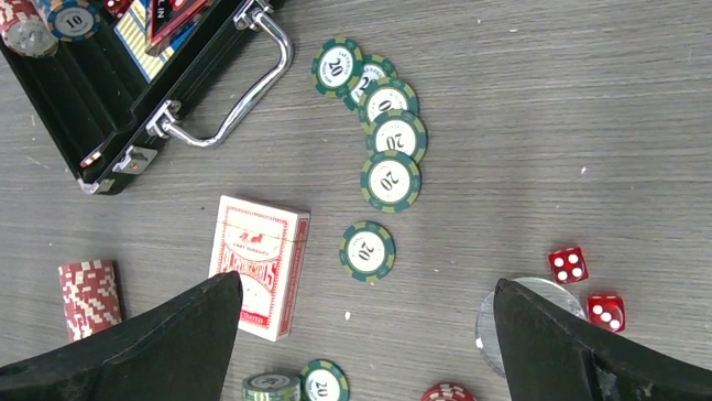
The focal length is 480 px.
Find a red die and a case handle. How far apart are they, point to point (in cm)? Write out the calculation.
Red die: pixel (605, 304), depth ≈ 25.0 cm
Case handle: pixel (252, 18), depth ≈ 31.1 cm
Gap in the image plane ≈ 27.0 cm
Depth gap = 31.1 − 25.0 = 6.1 cm
Total distance = √(gap in the image plane² + depth gap²) = √(27.0² + 6.1²) = 27.7 cm
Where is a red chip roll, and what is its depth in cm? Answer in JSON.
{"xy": [87, 278], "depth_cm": 38.3}
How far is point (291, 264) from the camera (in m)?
0.33
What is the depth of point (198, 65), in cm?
32.9
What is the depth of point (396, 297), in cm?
31.2
